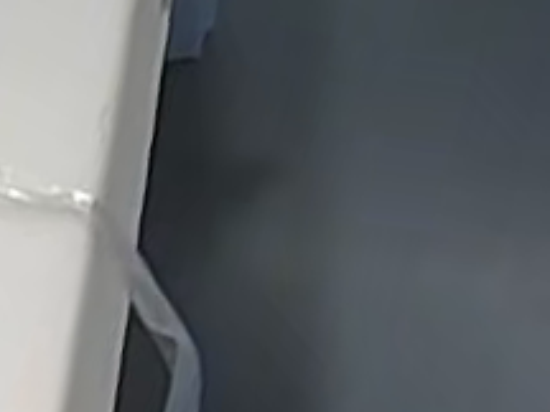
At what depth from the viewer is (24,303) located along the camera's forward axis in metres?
0.45

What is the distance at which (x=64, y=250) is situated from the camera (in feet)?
1.51

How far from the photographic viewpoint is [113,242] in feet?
1.55

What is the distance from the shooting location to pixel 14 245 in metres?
0.46

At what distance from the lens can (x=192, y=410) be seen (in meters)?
0.52

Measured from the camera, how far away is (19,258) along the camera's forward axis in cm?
46.1

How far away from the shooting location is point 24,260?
46.0cm

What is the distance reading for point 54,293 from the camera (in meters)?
0.45

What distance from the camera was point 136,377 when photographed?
19.54 inches
